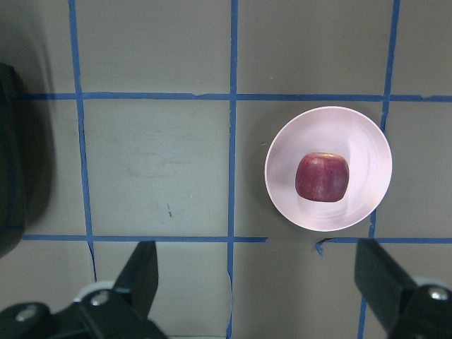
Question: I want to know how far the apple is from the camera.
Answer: Roughly 45.8 centimetres.

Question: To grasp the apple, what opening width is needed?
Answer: That'd be about 7.3 centimetres.

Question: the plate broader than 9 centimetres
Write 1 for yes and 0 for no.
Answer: 1

